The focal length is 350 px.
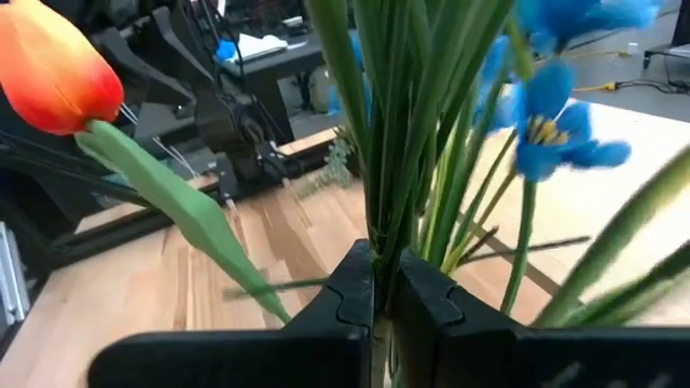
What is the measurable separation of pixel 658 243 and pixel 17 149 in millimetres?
831

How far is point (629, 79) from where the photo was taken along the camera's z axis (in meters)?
2.685

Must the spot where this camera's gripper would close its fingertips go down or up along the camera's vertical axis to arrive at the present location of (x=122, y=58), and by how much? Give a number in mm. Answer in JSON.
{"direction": "up", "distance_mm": 125}

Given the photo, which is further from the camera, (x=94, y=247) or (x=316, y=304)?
(x=94, y=247)

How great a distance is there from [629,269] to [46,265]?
807 mm

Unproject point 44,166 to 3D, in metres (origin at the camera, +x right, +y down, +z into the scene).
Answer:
(-0.462, -0.042, 0.519)

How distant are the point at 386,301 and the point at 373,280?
20 millimetres

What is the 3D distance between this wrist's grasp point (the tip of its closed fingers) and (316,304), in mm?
46

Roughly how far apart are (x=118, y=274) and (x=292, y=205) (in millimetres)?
284

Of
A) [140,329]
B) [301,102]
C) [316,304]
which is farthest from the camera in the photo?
[301,102]

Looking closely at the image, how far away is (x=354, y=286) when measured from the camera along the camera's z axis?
0.075 meters

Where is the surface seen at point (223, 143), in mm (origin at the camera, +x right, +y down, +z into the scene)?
(-218, -86, 589)

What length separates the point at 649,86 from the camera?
252.4 centimetres

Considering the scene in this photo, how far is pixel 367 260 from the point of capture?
9.0cm

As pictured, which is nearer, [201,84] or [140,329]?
[201,84]

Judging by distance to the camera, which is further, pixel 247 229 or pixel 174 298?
pixel 247 229

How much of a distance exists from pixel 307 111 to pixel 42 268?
3207 millimetres

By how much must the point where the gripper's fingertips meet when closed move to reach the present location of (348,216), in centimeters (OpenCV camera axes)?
(-1.6, 1.4, 41.5)

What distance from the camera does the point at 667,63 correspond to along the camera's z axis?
275.9 centimetres

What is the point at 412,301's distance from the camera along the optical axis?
0.238ft

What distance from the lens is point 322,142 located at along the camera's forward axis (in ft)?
2.422

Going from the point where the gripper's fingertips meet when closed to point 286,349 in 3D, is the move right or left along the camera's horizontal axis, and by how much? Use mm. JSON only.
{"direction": "left", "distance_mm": 17}

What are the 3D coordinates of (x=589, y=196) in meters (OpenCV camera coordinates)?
(0.300, 0.003, 0.440)

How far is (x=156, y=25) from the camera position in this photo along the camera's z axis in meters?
0.316

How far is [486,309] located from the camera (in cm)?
6.5

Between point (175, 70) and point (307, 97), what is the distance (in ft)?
11.110

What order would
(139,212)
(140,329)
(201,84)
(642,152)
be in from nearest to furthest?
(201,84)
(140,329)
(642,152)
(139,212)
